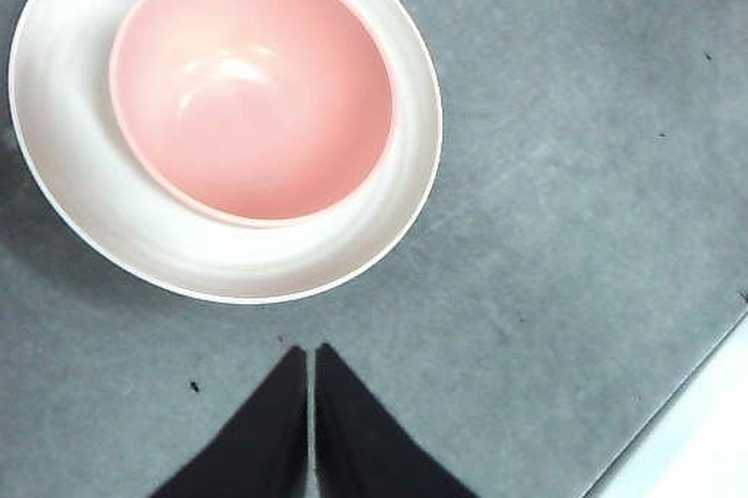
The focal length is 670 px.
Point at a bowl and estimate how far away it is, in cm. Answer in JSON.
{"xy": [250, 83], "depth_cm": 33.4}
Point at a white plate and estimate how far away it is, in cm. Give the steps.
Position in the image: (185, 251)
Endpoints: (11, 103), (440, 103)
Size in the image = 440 - 11 = 429 px
Actual size ≈ 19.8 cm
Distance = focal length × actual size / size in the image = 670 × 19.8 / 429 = 30.9 cm
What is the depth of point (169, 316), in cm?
29.6
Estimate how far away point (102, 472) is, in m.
0.268
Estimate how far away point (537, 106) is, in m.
0.391
